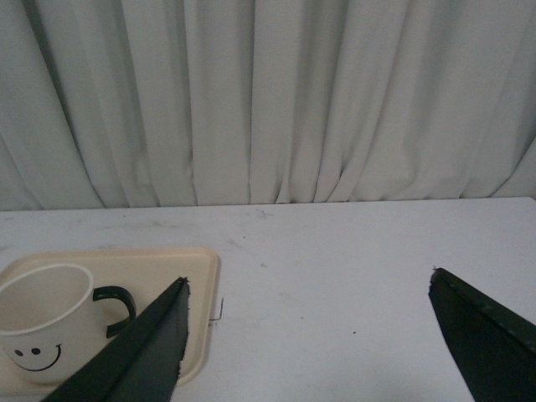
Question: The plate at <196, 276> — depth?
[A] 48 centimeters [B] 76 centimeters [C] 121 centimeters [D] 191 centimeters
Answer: A

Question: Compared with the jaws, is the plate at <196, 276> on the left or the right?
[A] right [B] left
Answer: B

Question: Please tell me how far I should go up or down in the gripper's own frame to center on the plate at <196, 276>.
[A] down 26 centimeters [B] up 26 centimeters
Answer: A

